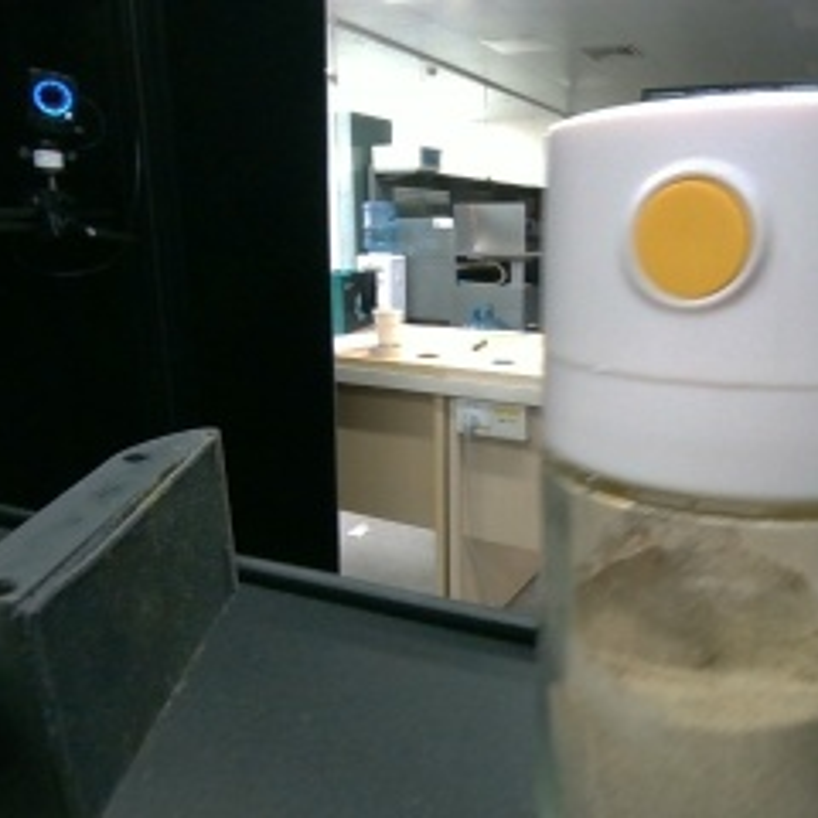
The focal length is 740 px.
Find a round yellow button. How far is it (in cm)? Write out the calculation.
Pixel: (693, 216)
Edges: (693, 178), (693, 298)
Size in pixels = 298 - 178 = 120 px
True size: about 1.6 cm
Distance from the camera = focal length * true size / size in pixels = 740 * 1.6 / 120 = 9.9 cm
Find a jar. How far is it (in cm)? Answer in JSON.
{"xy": [758, 213], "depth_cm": 9.7}
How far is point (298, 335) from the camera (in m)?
1.53
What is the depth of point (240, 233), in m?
1.36
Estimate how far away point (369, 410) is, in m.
1.74
